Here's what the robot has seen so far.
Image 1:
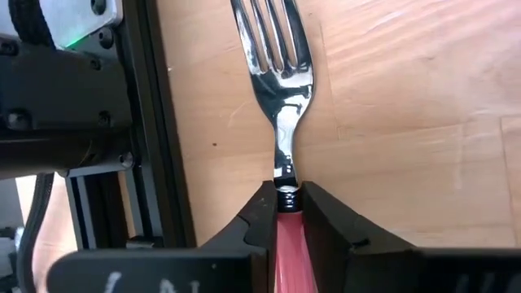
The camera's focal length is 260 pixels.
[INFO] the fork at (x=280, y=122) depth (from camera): 103 mm
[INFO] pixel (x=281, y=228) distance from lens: 102 mm
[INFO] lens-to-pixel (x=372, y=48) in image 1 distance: 92 mm
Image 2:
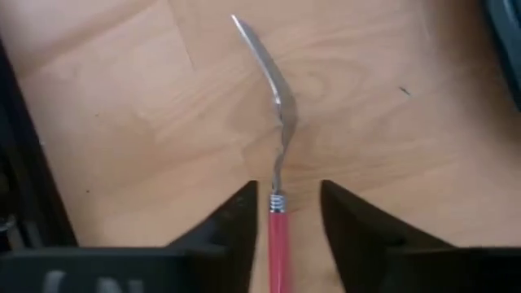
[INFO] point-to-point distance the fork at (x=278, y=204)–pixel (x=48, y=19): 191 mm
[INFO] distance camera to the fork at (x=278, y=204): 146 mm
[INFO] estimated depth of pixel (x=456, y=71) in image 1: 84 mm
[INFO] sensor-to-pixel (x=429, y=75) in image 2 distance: 134 mm
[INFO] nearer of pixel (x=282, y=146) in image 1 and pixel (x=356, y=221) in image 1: Pixel (x=356, y=221) in image 1
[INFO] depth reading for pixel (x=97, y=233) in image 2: 178 mm
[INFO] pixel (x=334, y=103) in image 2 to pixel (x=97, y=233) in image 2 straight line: 177 mm
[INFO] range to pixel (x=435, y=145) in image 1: 89 mm
